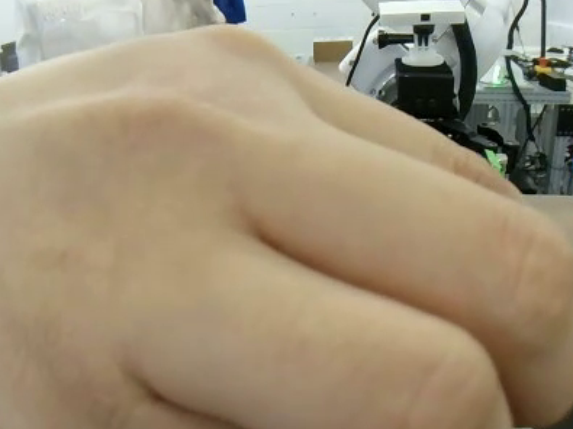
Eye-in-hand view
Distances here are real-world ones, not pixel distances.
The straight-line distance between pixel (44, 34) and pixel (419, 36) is fifty-one centimetres.
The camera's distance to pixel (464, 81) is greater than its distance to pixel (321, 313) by forty-seven centimetres.
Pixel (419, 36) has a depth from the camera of forty-six centimetres.
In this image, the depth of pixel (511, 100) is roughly two hundred eight centimetres.
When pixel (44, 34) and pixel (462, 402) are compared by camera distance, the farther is pixel (44, 34).
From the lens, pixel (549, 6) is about two hundred fourteen centimetres away.
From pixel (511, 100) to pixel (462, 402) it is two hundred twenty-nine centimetres.
